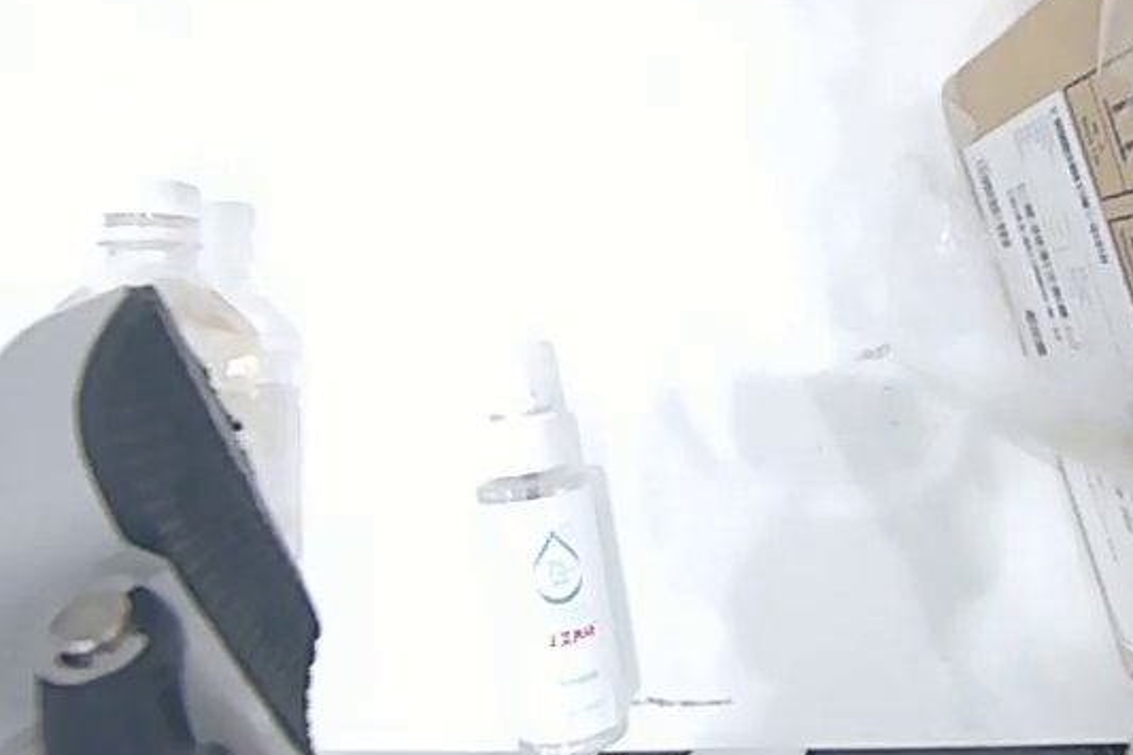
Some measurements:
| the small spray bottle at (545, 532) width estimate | 4.1 cm |
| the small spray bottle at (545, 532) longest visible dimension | 12.8 cm |
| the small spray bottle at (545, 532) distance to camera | 33.3 cm |
